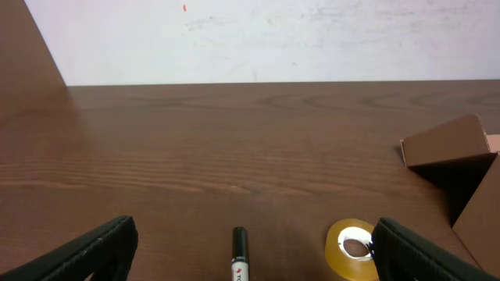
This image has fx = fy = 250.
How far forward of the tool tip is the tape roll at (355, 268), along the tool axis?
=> ~7.7 centimeters.
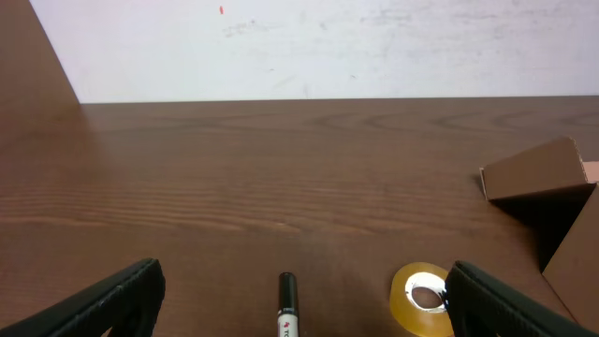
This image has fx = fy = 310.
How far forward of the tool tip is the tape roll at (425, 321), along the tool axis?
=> ~7.7 centimeters.
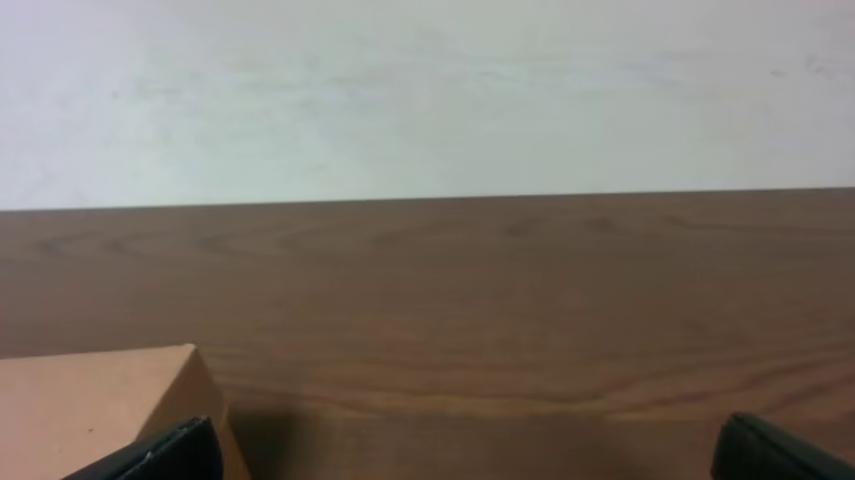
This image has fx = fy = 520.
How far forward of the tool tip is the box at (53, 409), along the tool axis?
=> ~8.8 centimeters.
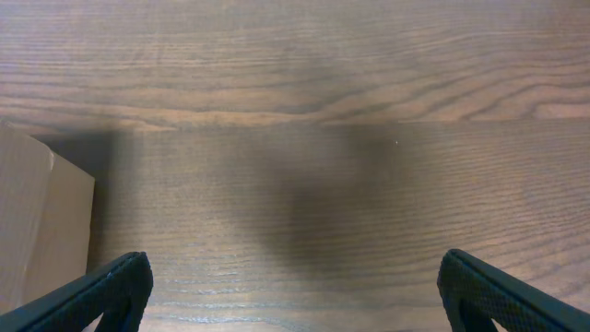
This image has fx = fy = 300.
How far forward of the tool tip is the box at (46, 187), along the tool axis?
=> ~9.6 centimeters.
